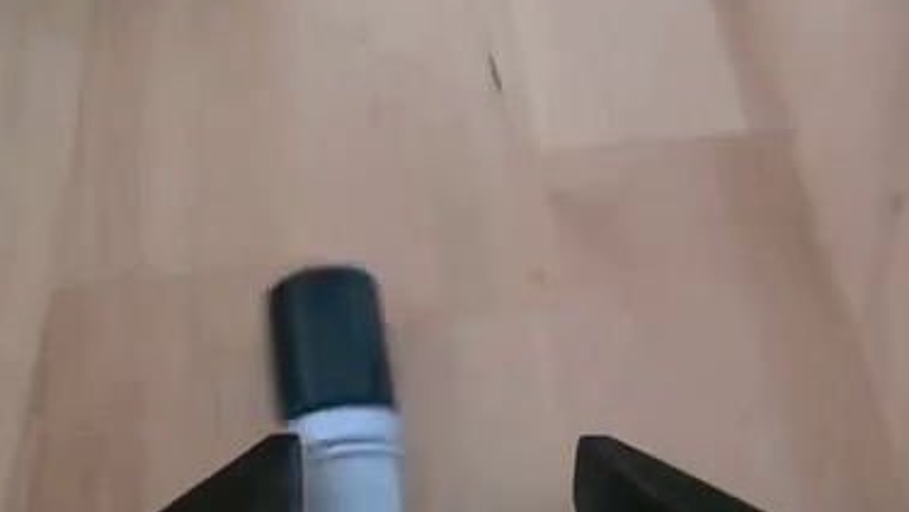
### Distance the end effector must still advance to draw even with the small bottle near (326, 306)? Reply in plain English.
Still 21 millimeters.

### Tell me how to nudge the arm so it's aiming right at the small bottle. Reply in plain English.
17 millimeters left and 18 millimeters up in the end effector's frame.

